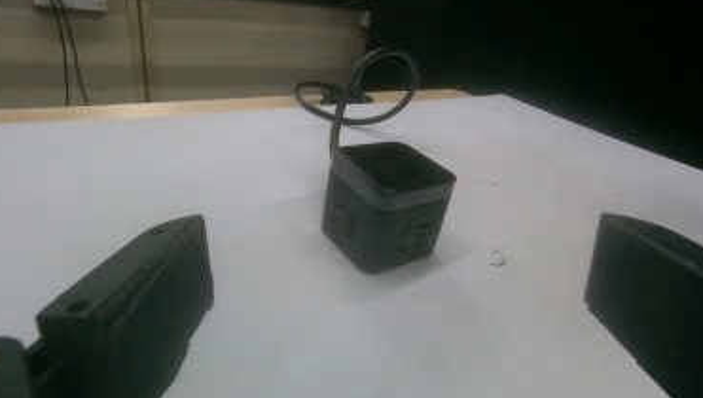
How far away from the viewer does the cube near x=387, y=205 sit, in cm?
21.7 cm, roughly.
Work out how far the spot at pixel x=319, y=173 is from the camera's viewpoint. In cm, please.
It's roughly 34.2 cm from the lens.
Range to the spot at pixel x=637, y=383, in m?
Its depth is about 0.199 m.
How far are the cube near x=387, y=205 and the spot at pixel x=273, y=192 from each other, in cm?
Roughly 11.5 cm.
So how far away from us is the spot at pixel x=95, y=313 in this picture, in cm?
Roughly 5.2 cm.
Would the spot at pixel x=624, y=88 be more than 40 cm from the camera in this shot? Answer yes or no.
Yes.
